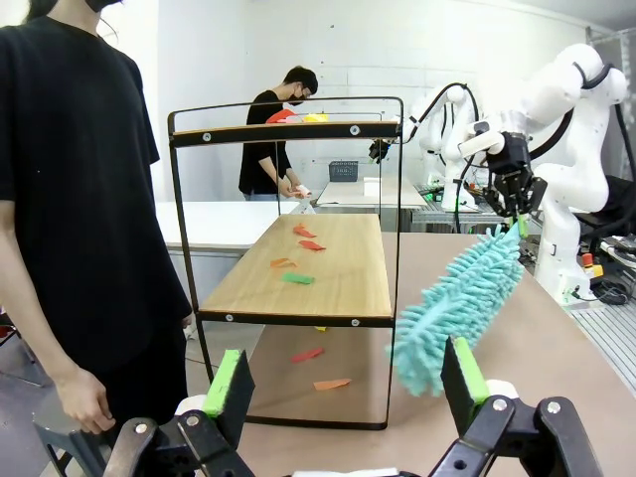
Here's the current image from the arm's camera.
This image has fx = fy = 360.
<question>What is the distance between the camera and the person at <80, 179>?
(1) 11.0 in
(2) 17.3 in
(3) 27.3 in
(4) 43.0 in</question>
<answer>2</answer>
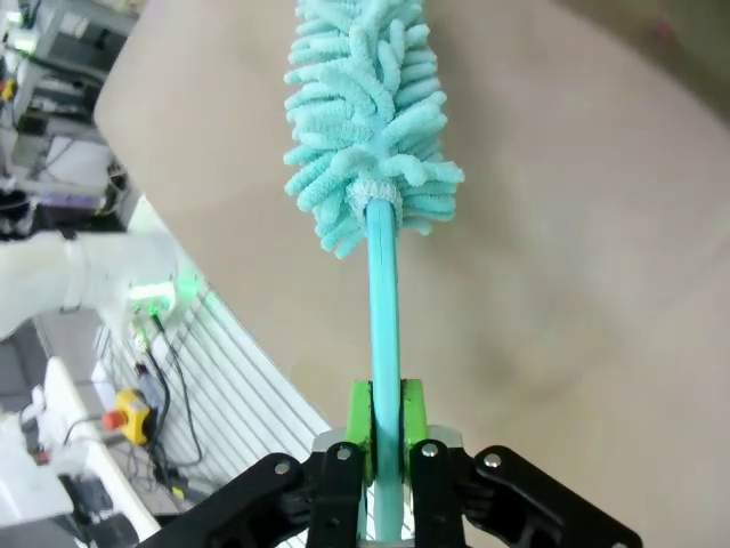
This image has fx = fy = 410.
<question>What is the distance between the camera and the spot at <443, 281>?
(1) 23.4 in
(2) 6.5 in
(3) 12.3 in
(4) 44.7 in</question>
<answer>3</answer>
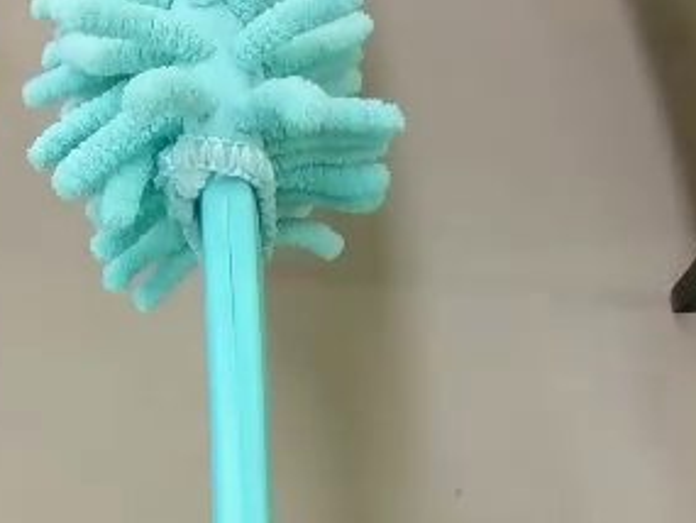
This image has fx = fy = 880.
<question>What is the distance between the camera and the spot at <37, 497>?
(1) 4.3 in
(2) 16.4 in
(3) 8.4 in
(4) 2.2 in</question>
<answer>2</answer>
